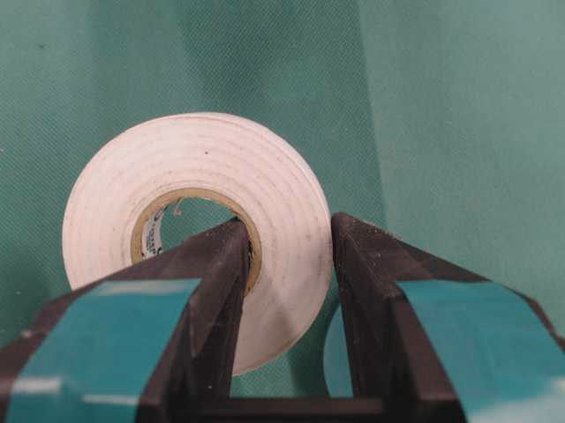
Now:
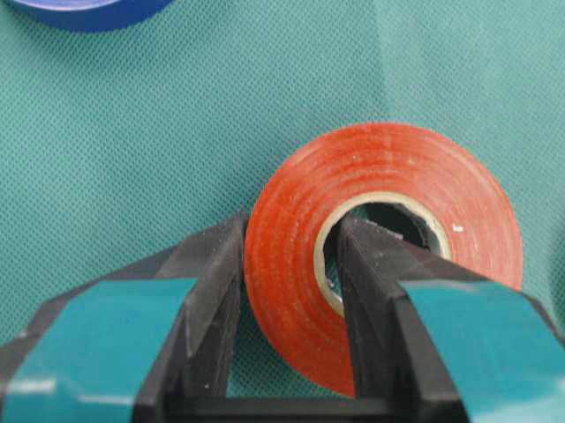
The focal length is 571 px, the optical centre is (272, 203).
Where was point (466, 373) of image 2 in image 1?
on the gripper
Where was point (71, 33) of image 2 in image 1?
out of view
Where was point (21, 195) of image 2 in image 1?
out of view
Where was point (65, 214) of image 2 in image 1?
out of view
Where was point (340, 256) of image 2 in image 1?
on the gripper
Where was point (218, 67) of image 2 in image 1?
out of view
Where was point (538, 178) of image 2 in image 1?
out of view
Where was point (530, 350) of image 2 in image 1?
on the gripper
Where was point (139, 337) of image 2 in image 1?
on the gripper
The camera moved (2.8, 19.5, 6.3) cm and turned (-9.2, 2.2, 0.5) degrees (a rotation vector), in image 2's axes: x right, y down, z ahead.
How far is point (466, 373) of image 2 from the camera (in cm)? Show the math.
Match in image 1: it moves with the camera, so can't triangulate
Depth by eye: about 7.1 cm
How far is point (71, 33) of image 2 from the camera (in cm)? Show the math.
Match in image 1: out of view, so can't triangulate
Depth by eye: about 16.9 cm
